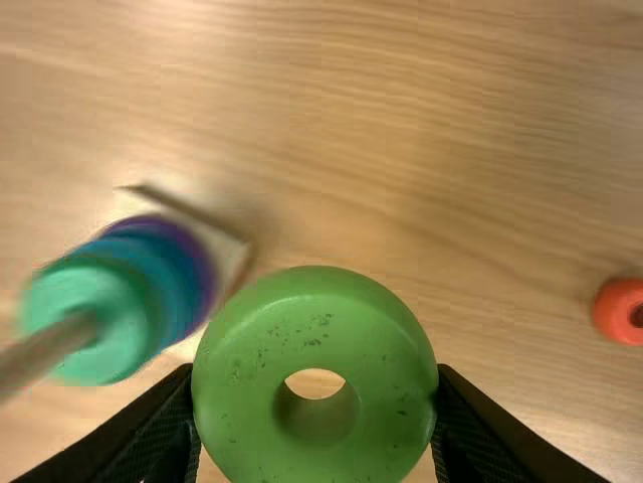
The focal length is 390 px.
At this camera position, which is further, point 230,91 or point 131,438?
point 230,91

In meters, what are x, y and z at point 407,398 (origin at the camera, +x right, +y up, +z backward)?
(0.018, -0.031, -0.077)

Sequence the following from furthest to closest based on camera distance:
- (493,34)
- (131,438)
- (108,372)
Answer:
(493,34), (108,372), (131,438)

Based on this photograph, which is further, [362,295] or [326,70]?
[326,70]

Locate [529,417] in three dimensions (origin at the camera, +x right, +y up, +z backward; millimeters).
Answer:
(155, -125, -278)

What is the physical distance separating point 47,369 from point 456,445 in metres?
0.13

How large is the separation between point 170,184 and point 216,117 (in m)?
0.05

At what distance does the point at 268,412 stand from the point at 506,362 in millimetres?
245

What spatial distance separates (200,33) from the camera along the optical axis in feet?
0.76

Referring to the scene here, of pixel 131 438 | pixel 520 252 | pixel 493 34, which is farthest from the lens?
pixel 520 252

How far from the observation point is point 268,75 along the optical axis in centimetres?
23.6

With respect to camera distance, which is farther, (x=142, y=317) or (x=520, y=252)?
(x=520, y=252)

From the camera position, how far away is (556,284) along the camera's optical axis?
10.26 inches

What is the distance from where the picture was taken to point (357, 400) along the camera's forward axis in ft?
0.26

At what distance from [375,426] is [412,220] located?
0.19 metres

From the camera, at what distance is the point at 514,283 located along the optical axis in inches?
10.25

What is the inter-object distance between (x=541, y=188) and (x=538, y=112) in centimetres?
4.8

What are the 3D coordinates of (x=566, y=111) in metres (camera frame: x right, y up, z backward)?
(0.157, 0.083, -0.241)

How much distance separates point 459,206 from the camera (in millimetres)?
251

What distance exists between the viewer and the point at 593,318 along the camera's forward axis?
10.43 inches

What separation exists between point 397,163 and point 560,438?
0.23m

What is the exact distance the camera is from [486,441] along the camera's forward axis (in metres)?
0.06

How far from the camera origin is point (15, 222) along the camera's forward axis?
0.25 metres
